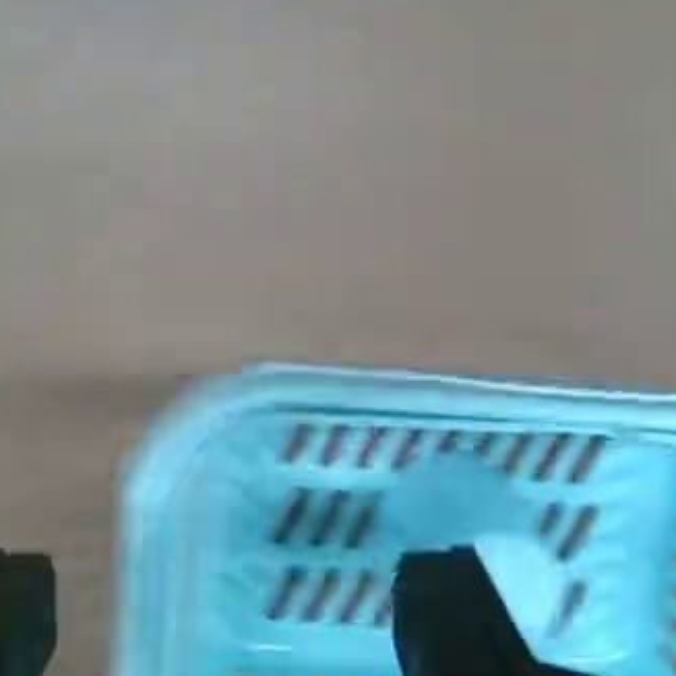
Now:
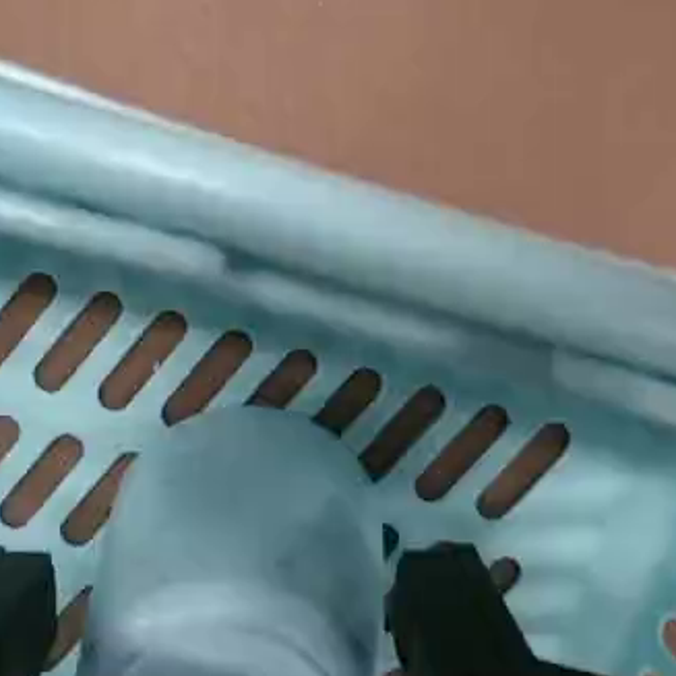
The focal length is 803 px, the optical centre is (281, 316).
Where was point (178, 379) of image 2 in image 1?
[393, 449]
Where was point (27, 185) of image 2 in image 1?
[483, 424]
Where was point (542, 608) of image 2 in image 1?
[608, 533]
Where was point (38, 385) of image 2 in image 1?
[317, 467]
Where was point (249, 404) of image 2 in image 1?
[432, 454]
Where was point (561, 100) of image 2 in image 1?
[565, 264]
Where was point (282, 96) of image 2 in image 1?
[422, 290]
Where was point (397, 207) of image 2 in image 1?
[575, 412]
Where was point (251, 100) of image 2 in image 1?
[406, 296]
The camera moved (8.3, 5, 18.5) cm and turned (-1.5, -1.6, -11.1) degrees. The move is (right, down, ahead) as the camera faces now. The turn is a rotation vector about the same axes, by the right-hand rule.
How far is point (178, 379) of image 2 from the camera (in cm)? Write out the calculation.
Match in image 1: (393, 449)
Lens distortion: small
Without the rotation = (393, 449) rotated by (1.5, 1.6, 11.1) degrees = (390, 449)
Disparity in x = 390 - 178 = 212 px
Pixels from centre = 390 - 281 = 109 px
Depth = (focal length * move right - pixels from centre * move ahead) / disparity = (803 * 8.3 - 109 * 18.5) / 212 = (6664.9 - 2016.5) / 212 = 4648.4 / 212 = 21.9 cm
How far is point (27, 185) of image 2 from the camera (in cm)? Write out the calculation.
Match in image 1: (483, 424)
Lens distortion: small
Without the rotation = (483, 424) rotated by (1.5, 1.6, 11.1) degrees = (483, 443)
Disparity in x = 483 - 27 = 456 px
Pixels from centre = 483 - 281 = 202 px
Depth = (focal length * move right - pixels from centre * move ahead) / disparity = (803 * 8.3 - 202 * 18.5) / 456 = (6664.9 - 3737) / 456 = 2927.9 / 456 = 6.4 cm
